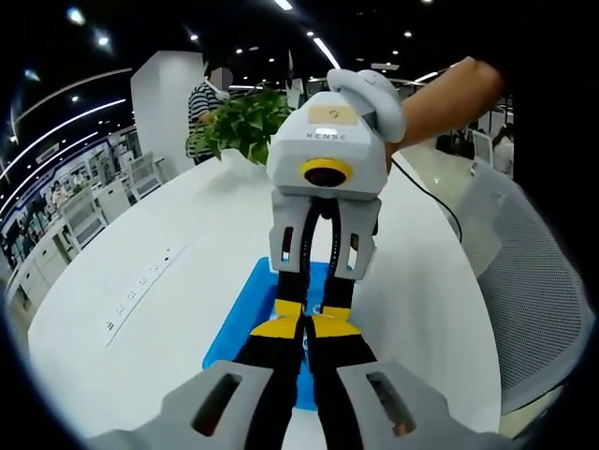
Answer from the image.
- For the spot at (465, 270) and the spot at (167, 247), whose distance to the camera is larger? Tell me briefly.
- Probably the spot at (167, 247).
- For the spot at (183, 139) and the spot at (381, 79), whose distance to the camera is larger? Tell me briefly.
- Probably the spot at (183, 139).
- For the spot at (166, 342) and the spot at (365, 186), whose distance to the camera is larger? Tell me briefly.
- Probably the spot at (166, 342).
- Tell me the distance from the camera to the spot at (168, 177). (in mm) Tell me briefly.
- Looks like 2430 mm.
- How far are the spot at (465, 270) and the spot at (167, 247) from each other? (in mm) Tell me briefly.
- Somewhere around 615 mm.
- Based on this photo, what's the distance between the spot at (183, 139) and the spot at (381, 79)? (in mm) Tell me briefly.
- Estimated: 3229 mm.
